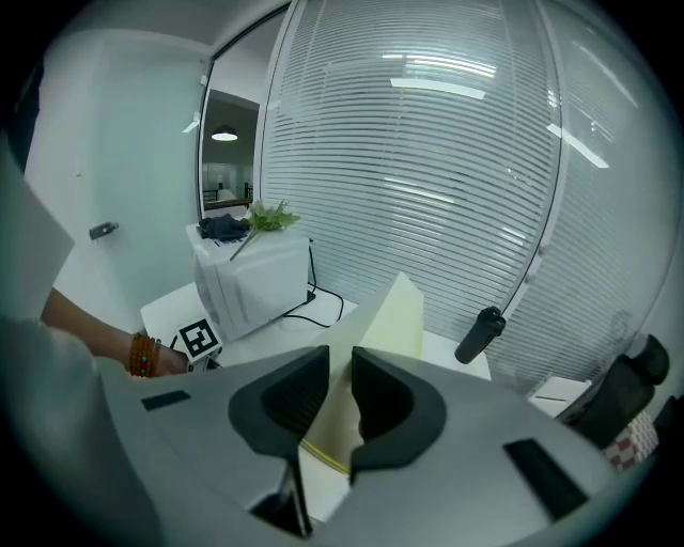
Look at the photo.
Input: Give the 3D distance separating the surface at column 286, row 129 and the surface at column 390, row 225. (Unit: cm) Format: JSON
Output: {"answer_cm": 57.5}
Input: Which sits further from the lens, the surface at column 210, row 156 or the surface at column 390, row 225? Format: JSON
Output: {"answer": "surface at column 210, row 156"}
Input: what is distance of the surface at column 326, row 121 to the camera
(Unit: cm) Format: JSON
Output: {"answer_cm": 44.7}
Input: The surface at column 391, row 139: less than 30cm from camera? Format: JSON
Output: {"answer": false}
